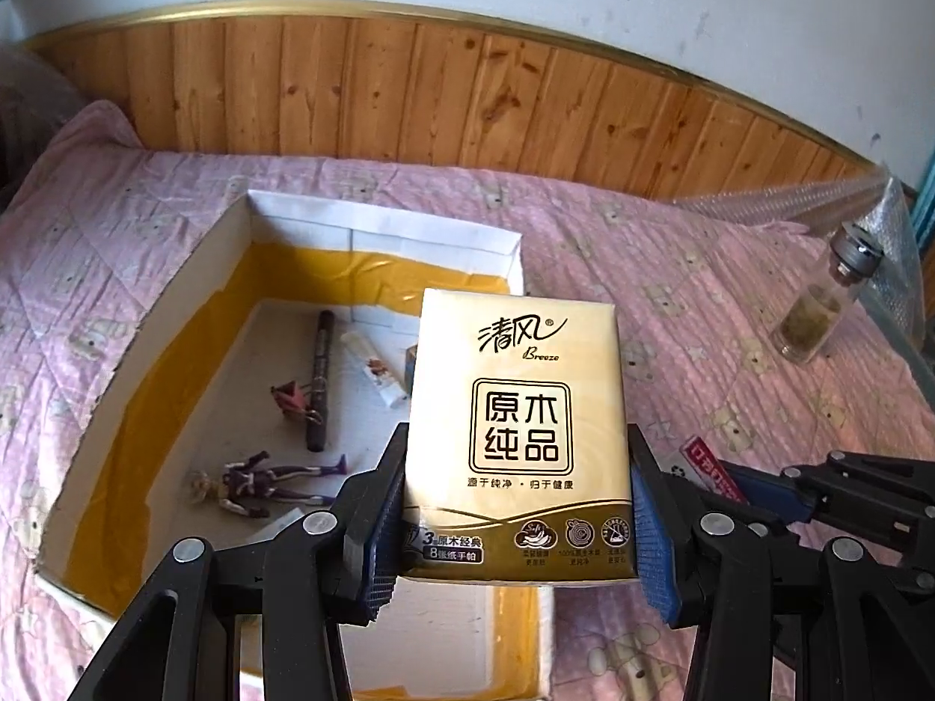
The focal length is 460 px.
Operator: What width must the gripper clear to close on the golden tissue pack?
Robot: I'd estimate 5.0 centimetres.
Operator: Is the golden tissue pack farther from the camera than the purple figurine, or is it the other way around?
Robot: The purple figurine is deeper.
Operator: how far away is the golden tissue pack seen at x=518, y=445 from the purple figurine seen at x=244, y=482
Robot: Best guess: 24.6 centimetres.
